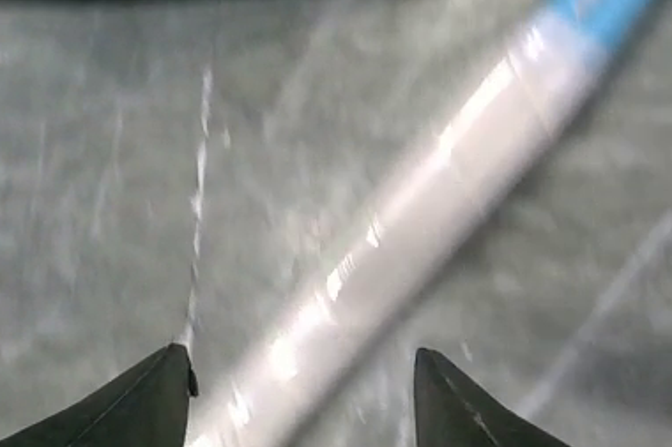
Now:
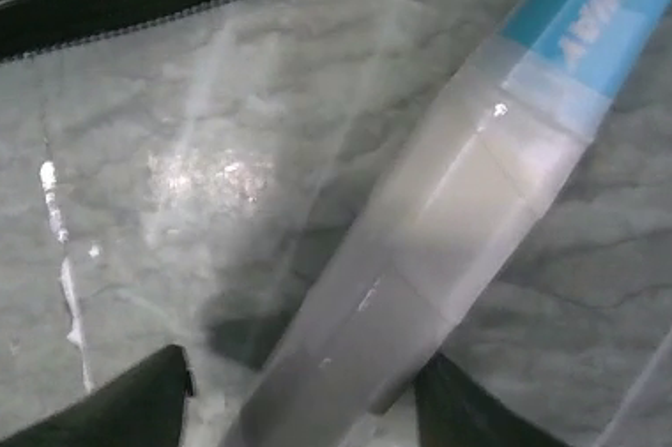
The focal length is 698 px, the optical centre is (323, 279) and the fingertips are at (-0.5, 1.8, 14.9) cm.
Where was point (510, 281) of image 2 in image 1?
[521, 198]
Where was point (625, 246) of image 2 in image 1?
[610, 179]
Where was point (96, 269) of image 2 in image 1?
[224, 154]
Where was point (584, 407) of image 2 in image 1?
[565, 308]
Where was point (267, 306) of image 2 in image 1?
[340, 197]
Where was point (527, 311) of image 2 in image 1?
[531, 225]
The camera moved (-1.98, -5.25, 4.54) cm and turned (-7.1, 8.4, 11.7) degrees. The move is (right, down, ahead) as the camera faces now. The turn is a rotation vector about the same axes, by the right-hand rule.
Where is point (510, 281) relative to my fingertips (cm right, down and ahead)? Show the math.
Match in image 1: (521, 198)
Lens distortion: small
Without the rotation = (521, 198) rotated by (7.1, -8.4, -11.7) degrees = (389, 84)
Disparity in y = 84 − 281 = -197 px
Pixels from centre = 84 − 279 = -195 px
Depth = (focal length × move down − pixels from centre × move ahead) / disparity = (698 × (-5.25) − (-195) × 4.54) / (-197) = (-3664.5 − (-885.3)) / (-197) = -2779.2 / (-197) = 14.1 cm
Right of the camera = (x − centre x) × depth / focal length = (510 − 323) × 14.1 / 698 = 3.8 cm
Down from the camera = (y − centre y) × depth / focal length = (281 − 279) × 14.1 / 698 = 0.0 cm
Offset = (right, down, depth) − fingertips = (3.8, 0.0, 14.1) − (-0.5, 1.8, 14.9) = (4.3, -1.8, -0.8) cm
Would closing now pinch that exact spot? maybe
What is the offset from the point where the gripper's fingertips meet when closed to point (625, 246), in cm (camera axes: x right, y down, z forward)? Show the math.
Match in image 1: (610, 179)
Lens distortion: small
Without the rotation = (610, 179) rotated by (7.1, -8.4, -11.7) degrees = (470, 50)
Disparity in y = 50 − 246 = -196 px
Pixels from centre = 50 − 279 = -229 px
Depth = (focal length × move down − pixels from centre × move ahead) / disparity = (698 × (-5.25) − (-229) × 4.54) / (-196) = (-3664.5 − (-1039.66)) / (-196) = -2624.84 / (-196) = 13.4 cm
Right of the camera = (x − centre x) × depth / focal length = (625 − 323) × 13.4 / 698 = 5.8 cm
Down from the camera = (y − centre y) × depth / focal length = (246 − 279) × 13.4 / 698 = -0.6 cm
Offset = (right, down, depth) − fingertips = (5.8, -0.6, 13.4) − (-0.5, 1.8, 14.9) = (6.3, -2.4, -1.5) cm
Would closing now pinch that exact spot? no
